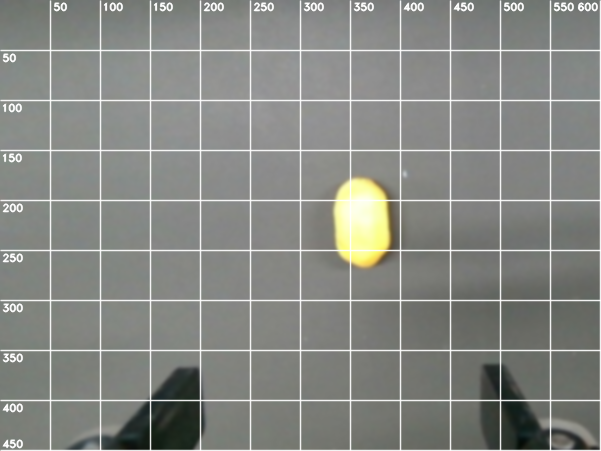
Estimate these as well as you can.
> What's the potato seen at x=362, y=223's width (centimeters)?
5.6 cm
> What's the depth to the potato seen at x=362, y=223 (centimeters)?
47.6 cm
